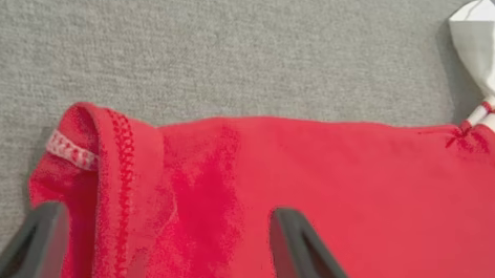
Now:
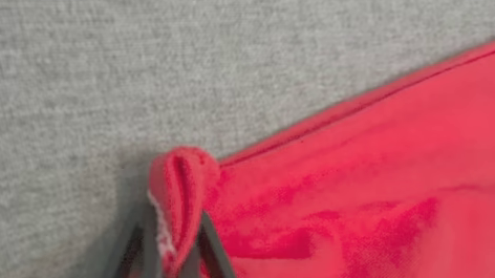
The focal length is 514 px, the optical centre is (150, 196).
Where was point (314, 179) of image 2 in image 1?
[193, 218]
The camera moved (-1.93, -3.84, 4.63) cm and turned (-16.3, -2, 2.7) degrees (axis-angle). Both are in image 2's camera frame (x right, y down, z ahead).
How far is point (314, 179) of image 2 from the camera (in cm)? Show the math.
Same point in image 1: (193, 218)
Lens distortion: small
With the camera's turn undone = (193, 218) rotated by (16.3, 2, -2.7) degrees = (210, 67)
Disparity in y = 67 - 179 = -112 px
Pixels from centre = 67 - 196 = -129 px
Depth = (focal length * move down - pixels from centre * move ahead) / disparity = (514 * (-3.84) - (-129) * 4.63) / (-112) = (-1973.76 - (-597.27)) / (-112) = -1376.49 / (-112) = 12.3 cm
